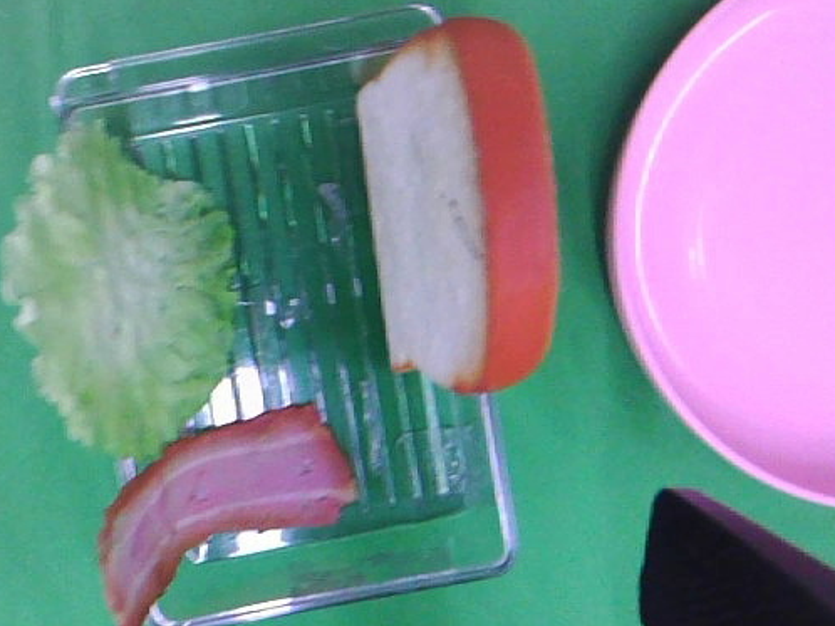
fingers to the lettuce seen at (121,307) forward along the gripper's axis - 0.180 m
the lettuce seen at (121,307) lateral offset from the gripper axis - left 0.065 m
